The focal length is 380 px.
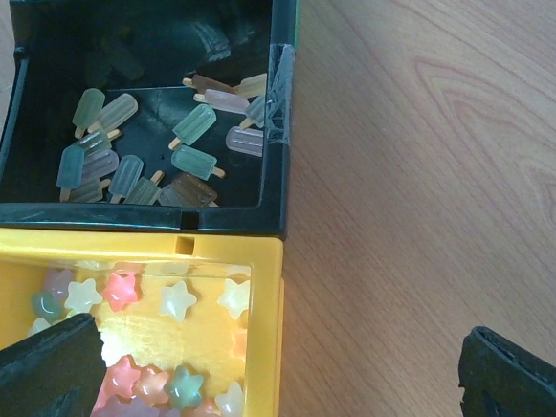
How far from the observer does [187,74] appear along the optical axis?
0.232 meters

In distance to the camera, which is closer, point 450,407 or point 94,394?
point 94,394

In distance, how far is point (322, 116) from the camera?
22.7cm

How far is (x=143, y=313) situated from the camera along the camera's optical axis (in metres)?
0.207

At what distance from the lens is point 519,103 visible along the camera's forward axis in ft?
0.687

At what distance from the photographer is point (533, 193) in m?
0.196

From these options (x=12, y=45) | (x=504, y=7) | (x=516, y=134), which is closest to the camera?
(x=516, y=134)

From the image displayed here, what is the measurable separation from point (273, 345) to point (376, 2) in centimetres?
22.3

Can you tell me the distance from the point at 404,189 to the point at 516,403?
14.7 centimetres

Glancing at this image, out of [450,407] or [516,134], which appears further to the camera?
[516,134]

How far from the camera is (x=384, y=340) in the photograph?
190 millimetres

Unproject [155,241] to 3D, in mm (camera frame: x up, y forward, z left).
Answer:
(-12, 138, 45)

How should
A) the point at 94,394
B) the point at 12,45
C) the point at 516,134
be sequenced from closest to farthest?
the point at 94,394, the point at 516,134, the point at 12,45

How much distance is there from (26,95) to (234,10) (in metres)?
0.131

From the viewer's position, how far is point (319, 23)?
24.4 cm

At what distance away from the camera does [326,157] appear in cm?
21.9

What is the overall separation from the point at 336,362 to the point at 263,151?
0.118 m

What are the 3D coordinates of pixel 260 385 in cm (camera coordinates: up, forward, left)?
(-6.1, 12.7, 0.6)

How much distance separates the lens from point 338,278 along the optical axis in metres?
0.201

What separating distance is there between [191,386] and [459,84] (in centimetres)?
22.5

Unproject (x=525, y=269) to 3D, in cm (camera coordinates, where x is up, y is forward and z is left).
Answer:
(-3.1, 18.7, -12.6)

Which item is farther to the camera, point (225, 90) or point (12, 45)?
point (12, 45)

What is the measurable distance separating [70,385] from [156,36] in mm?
180
